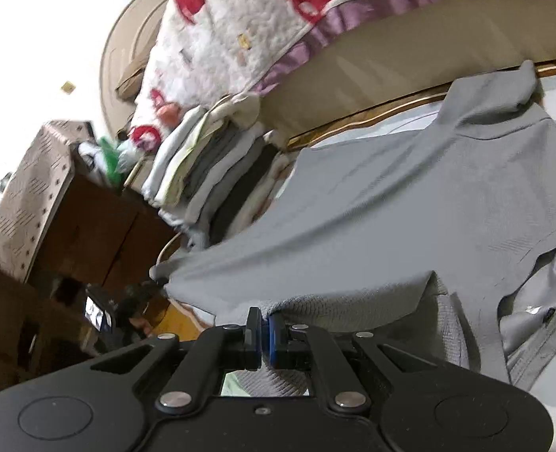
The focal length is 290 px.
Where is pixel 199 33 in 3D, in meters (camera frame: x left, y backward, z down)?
(0.193, -0.629, -0.501)

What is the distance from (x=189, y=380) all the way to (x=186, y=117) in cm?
72.5

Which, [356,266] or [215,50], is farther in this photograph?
[215,50]

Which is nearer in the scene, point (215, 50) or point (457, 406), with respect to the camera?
point (457, 406)

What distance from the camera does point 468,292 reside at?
0.243 metres

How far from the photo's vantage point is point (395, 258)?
1.140 feet

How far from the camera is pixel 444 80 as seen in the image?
438 millimetres

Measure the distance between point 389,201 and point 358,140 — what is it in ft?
0.726

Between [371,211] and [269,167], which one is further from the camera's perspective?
[269,167]

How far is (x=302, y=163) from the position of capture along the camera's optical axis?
0.737 meters

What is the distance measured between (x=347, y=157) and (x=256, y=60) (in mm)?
308

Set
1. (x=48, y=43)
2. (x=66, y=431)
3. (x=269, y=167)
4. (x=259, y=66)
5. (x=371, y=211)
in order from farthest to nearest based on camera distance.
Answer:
(x=48, y=43), (x=269, y=167), (x=259, y=66), (x=371, y=211), (x=66, y=431)

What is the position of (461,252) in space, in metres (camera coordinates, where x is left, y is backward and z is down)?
(-0.199, -0.275, 0.025)

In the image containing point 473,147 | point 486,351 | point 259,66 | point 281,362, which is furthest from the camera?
point 259,66

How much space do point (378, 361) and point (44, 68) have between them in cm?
195.3

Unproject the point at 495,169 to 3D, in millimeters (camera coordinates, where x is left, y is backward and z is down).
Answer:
(-260, -279, -73)

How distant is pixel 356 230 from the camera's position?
0.437 meters

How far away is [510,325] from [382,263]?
18.9 cm

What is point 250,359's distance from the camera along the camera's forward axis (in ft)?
0.302

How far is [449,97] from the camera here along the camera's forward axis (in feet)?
1.257

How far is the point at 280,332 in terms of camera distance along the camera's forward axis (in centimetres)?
10.2

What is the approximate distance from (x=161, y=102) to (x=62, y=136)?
48.4cm

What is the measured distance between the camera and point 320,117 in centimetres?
74.8
